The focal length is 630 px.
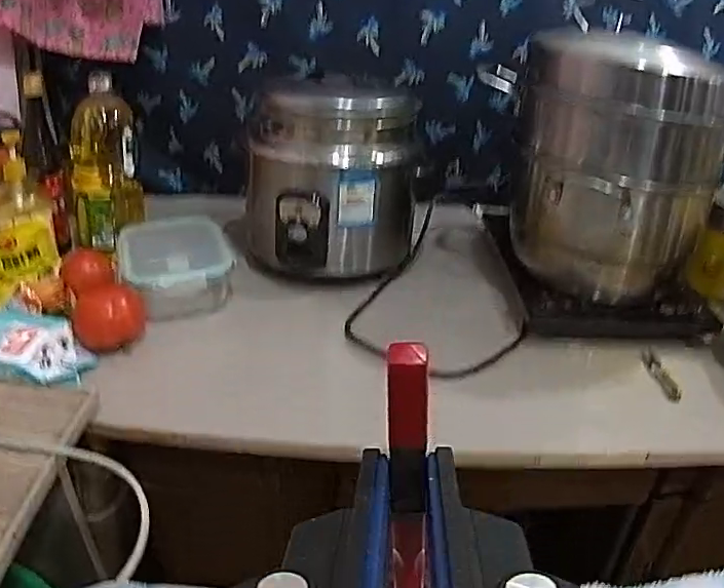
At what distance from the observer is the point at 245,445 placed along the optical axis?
1.947ft

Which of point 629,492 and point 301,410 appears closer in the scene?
point 301,410

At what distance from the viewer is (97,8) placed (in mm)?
889

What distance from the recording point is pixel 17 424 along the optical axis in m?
0.536

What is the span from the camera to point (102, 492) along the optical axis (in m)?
0.774

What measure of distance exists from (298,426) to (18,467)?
274mm

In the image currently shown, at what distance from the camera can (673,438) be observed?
601 mm

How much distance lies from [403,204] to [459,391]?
30.3 cm

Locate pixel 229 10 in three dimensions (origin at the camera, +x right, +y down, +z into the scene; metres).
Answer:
(-0.226, -0.470, 0.964)

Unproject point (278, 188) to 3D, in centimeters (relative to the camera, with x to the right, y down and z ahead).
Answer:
(-10.8, -13.6, 80.3)

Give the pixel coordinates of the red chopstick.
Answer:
(407,560)

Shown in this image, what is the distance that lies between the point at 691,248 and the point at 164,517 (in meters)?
0.803

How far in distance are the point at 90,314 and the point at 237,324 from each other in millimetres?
184

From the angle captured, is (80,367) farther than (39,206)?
No

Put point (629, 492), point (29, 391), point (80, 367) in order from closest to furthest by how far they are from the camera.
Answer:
point (29, 391)
point (80, 367)
point (629, 492)

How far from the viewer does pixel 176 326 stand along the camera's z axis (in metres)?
0.764

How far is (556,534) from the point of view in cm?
102.7

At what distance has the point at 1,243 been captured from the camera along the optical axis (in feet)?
2.329
